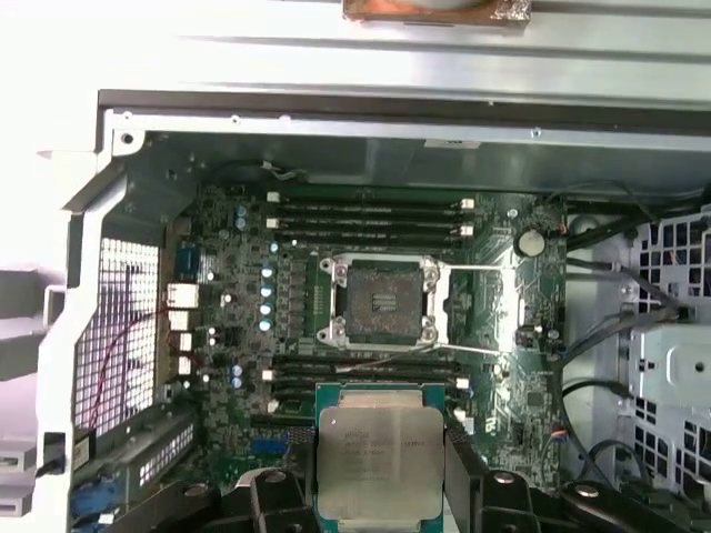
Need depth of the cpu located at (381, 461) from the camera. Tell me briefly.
148 mm or so.
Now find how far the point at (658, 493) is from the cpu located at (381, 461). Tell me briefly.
About 241 mm apart.
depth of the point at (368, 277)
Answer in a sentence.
I'd say 345 mm.
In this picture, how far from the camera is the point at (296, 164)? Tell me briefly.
Roughly 292 mm.
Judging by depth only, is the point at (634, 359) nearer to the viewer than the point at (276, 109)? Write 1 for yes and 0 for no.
0
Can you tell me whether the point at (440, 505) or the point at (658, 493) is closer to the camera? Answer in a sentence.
The point at (440, 505) is in front.
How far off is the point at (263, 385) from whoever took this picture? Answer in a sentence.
The depth is 346 mm.
